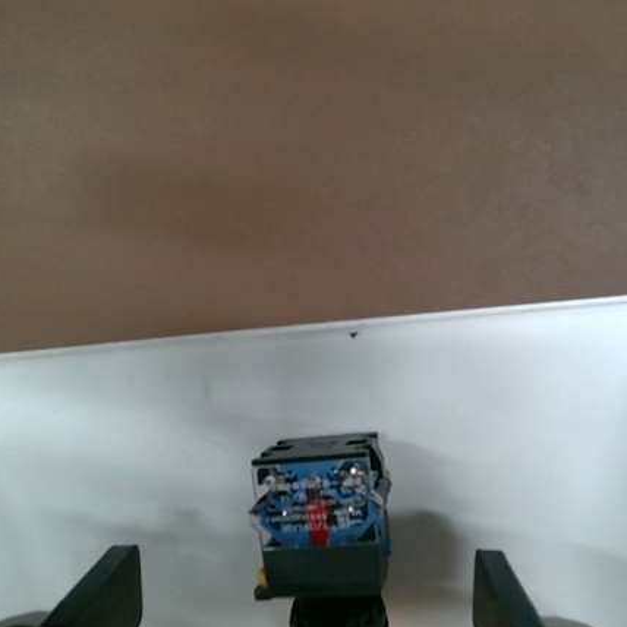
lateral correction for the yellow button at (320, 550): Right by 0.3 cm
wrist cam up-down from the gripper axis to the yellow button at (320, 550): Up by 0.9 cm
